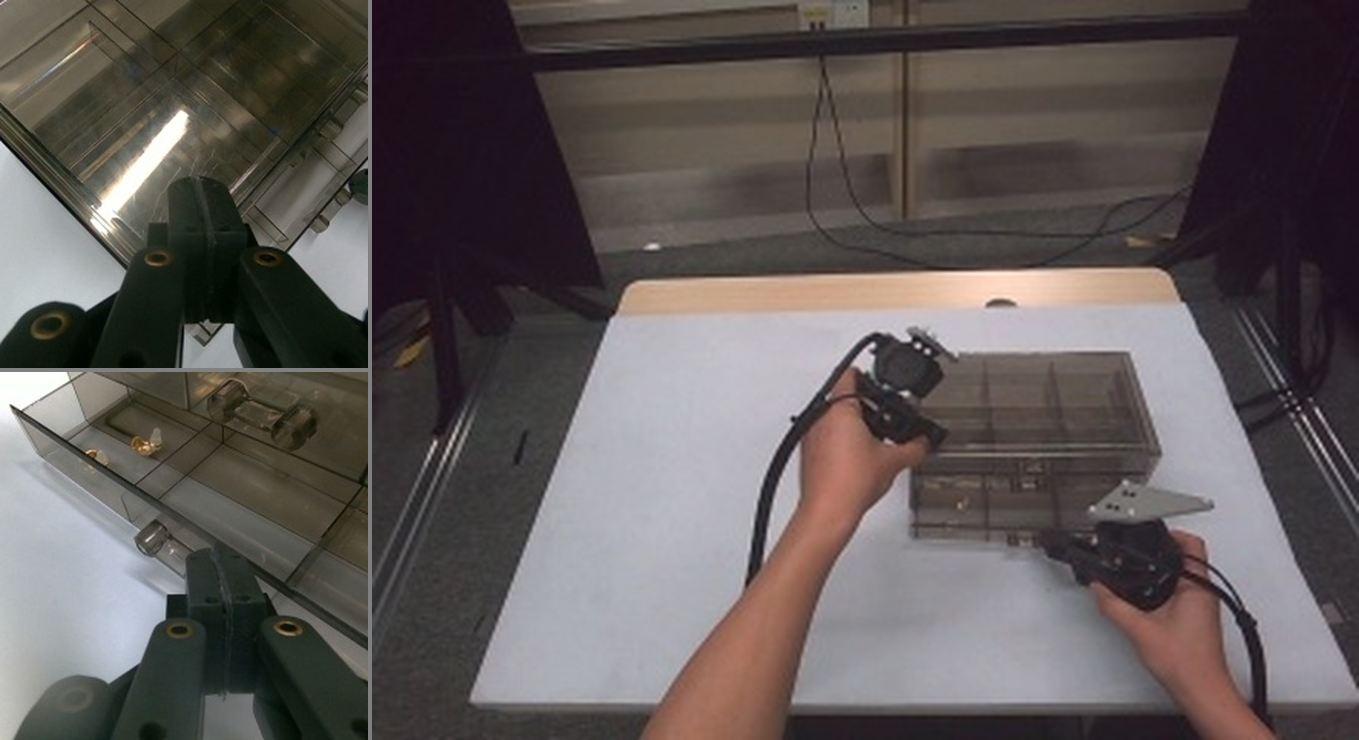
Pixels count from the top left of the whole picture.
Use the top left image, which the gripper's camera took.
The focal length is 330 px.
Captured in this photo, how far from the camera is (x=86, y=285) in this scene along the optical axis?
0.198 metres

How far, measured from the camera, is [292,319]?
0.056 metres

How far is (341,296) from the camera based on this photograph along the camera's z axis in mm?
220

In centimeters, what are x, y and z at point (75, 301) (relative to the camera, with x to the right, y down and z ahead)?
(-6.5, 7.0, 19.5)

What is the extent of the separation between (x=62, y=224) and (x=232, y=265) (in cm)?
15.4

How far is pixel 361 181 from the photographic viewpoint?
8.18 inches

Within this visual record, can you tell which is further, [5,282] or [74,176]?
[5,282]

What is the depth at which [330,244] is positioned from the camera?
0.228 meters

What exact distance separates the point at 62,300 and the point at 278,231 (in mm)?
144

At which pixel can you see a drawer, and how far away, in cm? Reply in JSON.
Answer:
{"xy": [329, 174], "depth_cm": 24.2}

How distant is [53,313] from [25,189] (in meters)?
0.172

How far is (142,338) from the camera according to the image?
2.02 inches

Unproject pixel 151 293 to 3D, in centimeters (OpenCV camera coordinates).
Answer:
(-0.6, 2.0, 6.2)

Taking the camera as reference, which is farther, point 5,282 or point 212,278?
point 5,282

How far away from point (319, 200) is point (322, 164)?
1.08 inches

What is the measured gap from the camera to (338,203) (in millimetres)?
215

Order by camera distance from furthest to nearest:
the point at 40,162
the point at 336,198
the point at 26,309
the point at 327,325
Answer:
the point at 336,198, the point at 26,309, the point at 40,162, the point at 327,325

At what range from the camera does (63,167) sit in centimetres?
11.6
